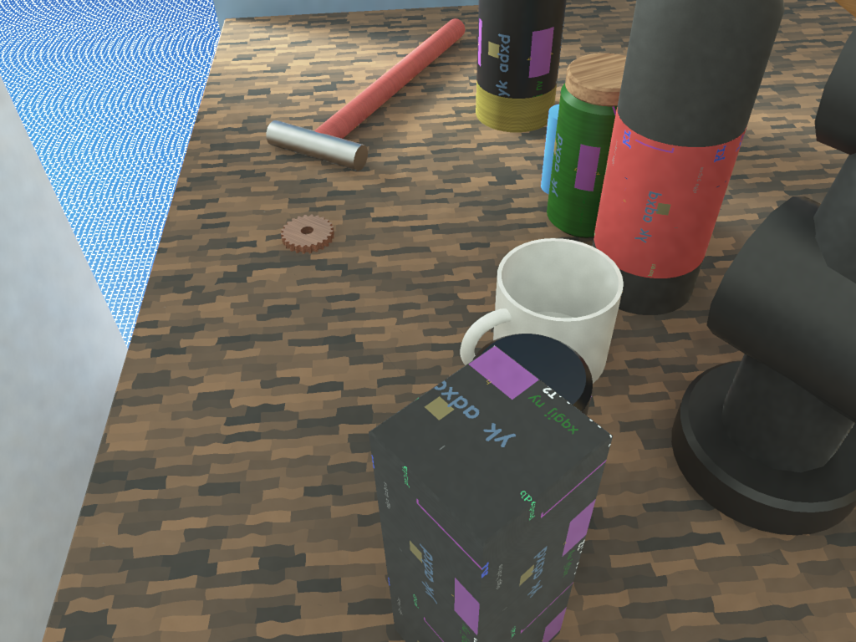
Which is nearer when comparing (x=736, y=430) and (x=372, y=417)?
(x=736, y=430)

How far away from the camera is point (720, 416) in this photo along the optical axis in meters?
0.465

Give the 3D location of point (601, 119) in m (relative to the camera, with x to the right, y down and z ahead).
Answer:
(0.136, -0.158, 0.563)

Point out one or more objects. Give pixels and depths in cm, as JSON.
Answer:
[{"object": "jar", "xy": [583, 141], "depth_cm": 58.2}, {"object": "mug", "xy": [555, 292], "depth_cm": 56.6}]

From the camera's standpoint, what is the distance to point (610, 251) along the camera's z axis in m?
0.560

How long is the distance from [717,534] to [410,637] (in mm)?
201

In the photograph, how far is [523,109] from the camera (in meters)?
0.766

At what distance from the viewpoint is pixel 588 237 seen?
651 mm

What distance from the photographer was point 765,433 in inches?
16.69

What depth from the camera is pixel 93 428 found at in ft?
4.277

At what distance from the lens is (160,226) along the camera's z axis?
188.8cm

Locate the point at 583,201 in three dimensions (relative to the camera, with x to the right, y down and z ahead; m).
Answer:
(0.134, -0.103, 0.619)

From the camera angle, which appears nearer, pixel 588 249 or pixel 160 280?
pixel 588 249

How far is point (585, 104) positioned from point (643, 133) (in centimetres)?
9.7

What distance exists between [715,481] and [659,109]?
9.35 inches

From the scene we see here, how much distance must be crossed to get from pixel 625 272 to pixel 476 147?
273 millimetres

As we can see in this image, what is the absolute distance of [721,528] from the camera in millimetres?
447

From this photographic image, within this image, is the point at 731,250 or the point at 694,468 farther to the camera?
the point at 731,250
